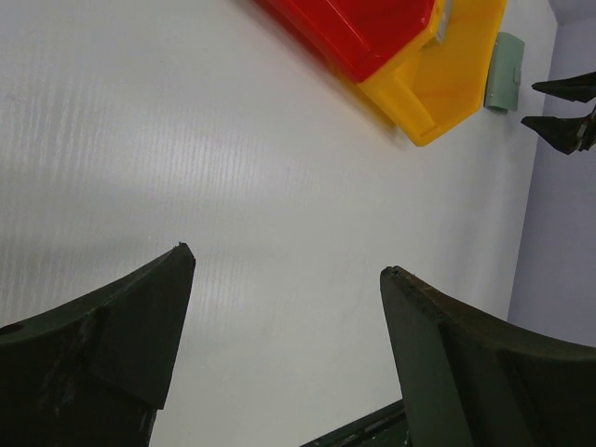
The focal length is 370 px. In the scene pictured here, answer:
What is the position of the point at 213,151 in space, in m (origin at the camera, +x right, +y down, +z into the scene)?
(-0.059, -0.052, 0.248)

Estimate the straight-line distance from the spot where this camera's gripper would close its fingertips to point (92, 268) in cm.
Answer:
12.4

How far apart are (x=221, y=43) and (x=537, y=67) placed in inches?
28.47

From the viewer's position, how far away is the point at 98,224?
0.204m

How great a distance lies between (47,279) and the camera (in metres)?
0.191

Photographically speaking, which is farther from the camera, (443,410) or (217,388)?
(217,388)

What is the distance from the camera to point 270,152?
28.1cm

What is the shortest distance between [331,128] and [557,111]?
695mm

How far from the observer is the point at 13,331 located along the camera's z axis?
0.080 meters

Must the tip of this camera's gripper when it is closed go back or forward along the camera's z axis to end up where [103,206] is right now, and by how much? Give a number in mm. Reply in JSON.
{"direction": "forward", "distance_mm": 56}

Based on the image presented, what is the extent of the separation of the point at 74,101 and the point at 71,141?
0.067 ft

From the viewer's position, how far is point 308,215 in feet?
1.045

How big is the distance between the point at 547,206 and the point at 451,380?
2.769 ft

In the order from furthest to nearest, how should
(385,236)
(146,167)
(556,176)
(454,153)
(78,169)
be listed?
1. (556,176)
2. (454,153)
3. (385,236)
4. (146,167)
5. (78,169)

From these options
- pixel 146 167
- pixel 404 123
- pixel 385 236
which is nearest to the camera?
pixel 146 167

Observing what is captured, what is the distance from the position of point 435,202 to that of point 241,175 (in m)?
0.305

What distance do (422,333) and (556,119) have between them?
0.613 metres

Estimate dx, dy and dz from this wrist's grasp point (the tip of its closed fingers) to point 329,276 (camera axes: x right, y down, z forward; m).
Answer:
(0.034, 0.027, 0.199)

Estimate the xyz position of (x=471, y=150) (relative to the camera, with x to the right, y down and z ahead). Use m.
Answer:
(0.253, -0.115, 0.535)

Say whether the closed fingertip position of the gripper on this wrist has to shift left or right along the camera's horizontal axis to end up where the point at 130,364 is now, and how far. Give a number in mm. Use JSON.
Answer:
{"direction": "left", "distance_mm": 40}

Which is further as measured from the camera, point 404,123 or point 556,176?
point 556,176

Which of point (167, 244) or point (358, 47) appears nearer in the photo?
point (167, 244)

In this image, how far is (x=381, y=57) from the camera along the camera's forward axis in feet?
0.921

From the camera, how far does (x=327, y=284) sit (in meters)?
0.347

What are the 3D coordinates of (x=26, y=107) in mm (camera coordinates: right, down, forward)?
(-133, -59, 176)

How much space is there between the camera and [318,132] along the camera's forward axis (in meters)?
0.314

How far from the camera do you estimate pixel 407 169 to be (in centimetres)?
42.0
